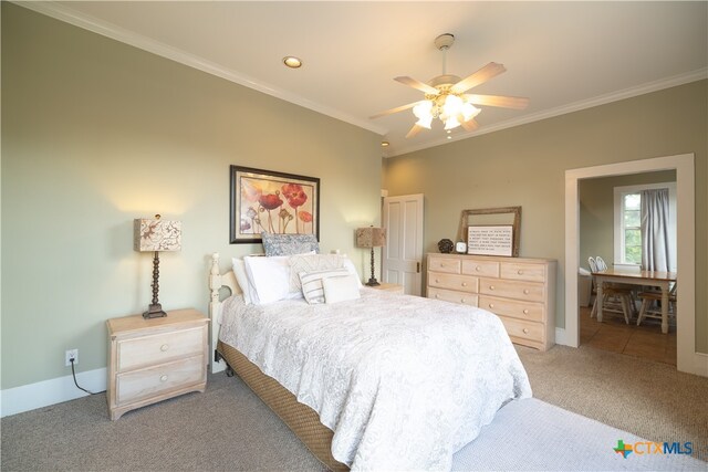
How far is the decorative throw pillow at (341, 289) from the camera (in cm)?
252.7
